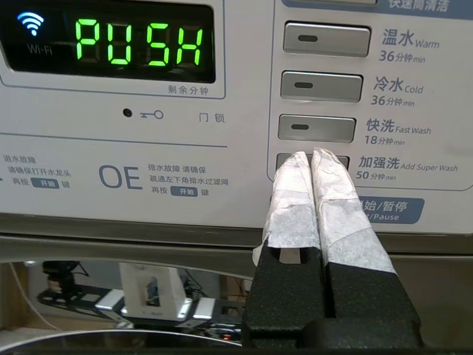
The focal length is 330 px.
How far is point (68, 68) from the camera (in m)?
0.119
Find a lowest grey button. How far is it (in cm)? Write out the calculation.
Pixel: (300, 128)
Endpoints: (278, 126), (354, 130)
Apparent size = sqrt((354 - 278)**2 + (130 - 126)**2) = 76 px
Real size ~ 3.0 cm
Depth = focal length * real size / apparent size = 330 * 3.0 / 76 = 13.0 cm
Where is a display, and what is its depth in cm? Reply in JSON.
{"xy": [66, 35], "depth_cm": 11.4}
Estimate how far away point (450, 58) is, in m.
0.119
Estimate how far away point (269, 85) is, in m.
0.122
